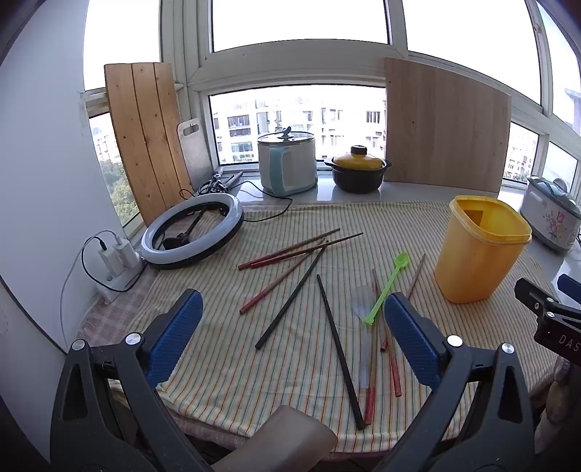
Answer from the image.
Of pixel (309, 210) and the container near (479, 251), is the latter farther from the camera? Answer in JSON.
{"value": false}

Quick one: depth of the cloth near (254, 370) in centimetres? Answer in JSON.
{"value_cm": 22.8}

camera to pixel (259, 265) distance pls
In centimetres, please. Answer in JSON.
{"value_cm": 38.1}

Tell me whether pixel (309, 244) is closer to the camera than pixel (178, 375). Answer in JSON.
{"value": false}

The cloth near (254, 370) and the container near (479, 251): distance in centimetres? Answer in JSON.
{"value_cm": 31.7}

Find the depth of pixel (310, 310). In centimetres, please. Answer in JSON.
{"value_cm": 30.2}

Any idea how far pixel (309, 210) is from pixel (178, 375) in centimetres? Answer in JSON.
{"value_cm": 43.5}

